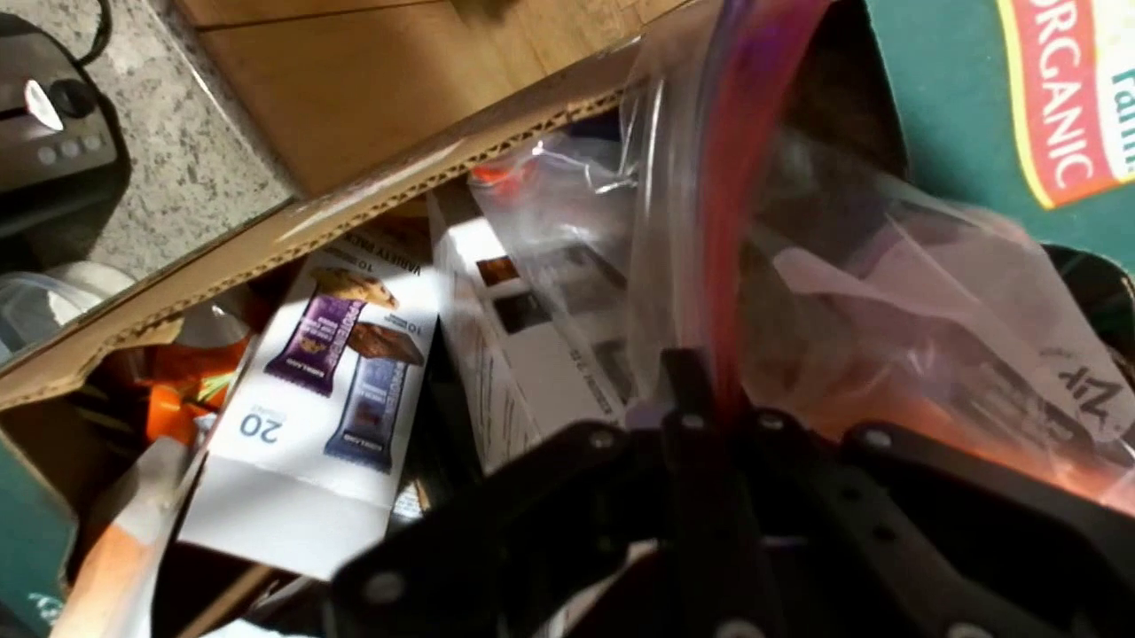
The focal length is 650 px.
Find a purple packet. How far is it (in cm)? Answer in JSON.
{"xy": [305, 364], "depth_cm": 33.9}
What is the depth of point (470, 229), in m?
0.302
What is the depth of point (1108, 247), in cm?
19.4
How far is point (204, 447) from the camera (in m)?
0.295
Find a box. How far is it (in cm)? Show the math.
Location: (309, 437)
Opposite edges: (243, 375), (410, 427)
Size in pixels = √((410 − 243)² + (427 − 375)²) = 175 px
Actual size ≈ 8.5 cm
Distance from the camera = focal length × actual size ÷ size in pixels = 650 × 8.5 ÷ 175 = 31.6 cm
